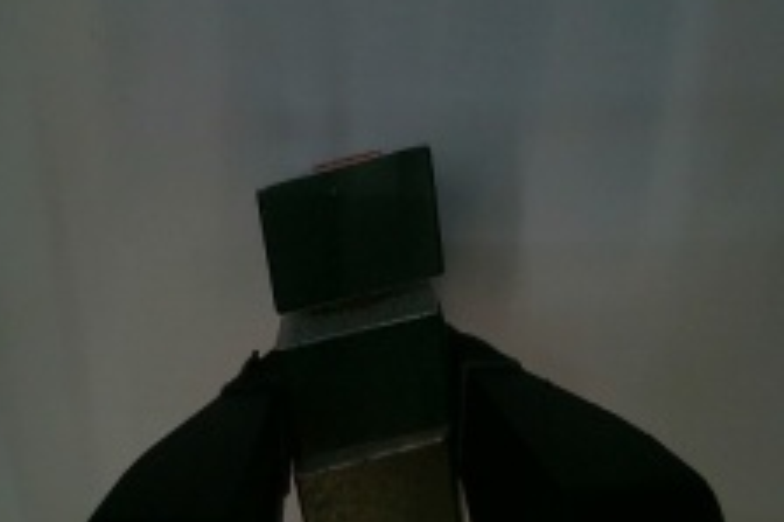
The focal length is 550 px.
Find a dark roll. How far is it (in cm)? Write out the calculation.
Position in the image: (355, 268)
Endpoints: (266, 251), (434, 214)
Size in pixels = sqrt((434 - 266)^2 + (251 - 214)^2) = 172 px
Physical size: about 3.3 cm
Depth = focal length * physical size / size in pixels = 550 * 3.3 / 172 = 10.6 cm
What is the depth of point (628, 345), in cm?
14.9
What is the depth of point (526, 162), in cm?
14.4
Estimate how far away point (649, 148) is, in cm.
13.8
